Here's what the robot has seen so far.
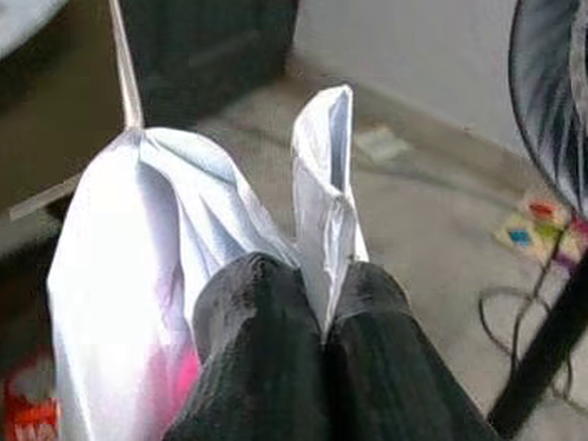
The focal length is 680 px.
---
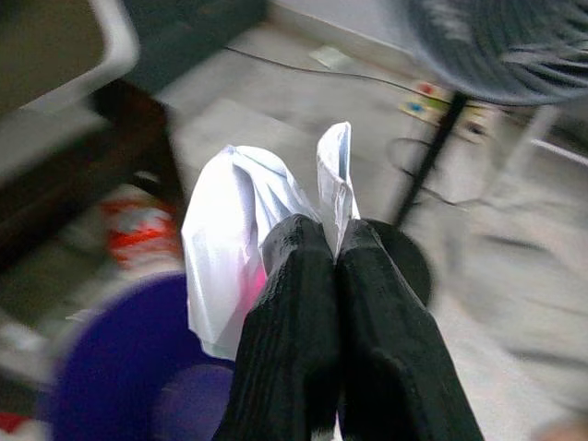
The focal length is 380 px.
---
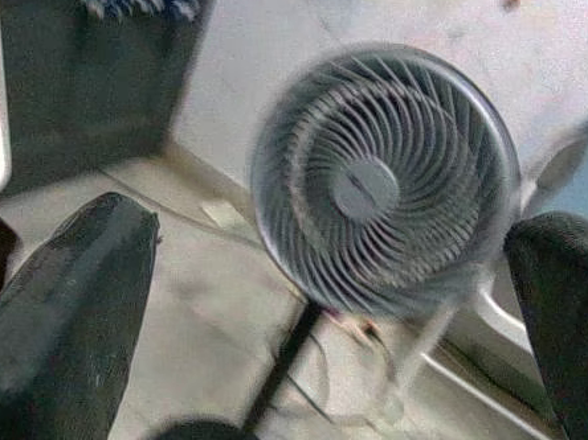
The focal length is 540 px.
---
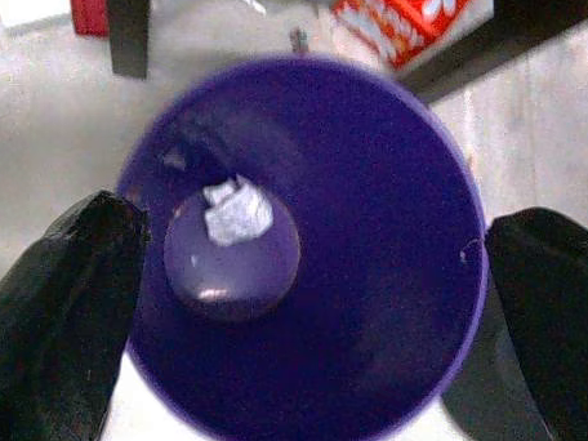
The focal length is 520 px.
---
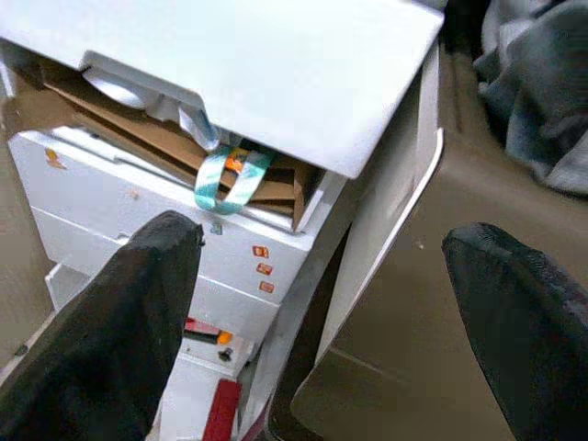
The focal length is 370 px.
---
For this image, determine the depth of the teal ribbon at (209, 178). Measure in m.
0.399
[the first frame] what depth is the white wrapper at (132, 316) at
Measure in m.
0.115
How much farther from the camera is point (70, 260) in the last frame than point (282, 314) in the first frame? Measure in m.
0.546
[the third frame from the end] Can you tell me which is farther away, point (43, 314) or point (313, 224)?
point (313, 224)
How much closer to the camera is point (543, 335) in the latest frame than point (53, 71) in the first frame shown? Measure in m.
0.327
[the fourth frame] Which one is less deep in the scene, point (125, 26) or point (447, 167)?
point (447, 167)
